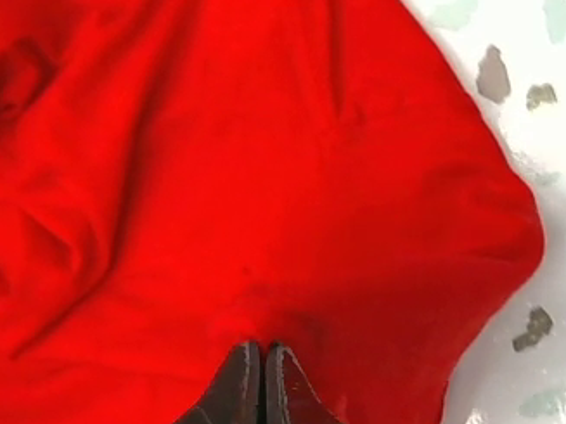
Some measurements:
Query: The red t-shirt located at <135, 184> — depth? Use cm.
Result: 33.0
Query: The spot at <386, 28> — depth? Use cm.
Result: 27.2
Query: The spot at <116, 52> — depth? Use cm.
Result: 31.9
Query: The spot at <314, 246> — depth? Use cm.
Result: 28.5
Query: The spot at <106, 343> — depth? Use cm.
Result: 34.2
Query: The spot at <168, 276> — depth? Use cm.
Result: 33.1
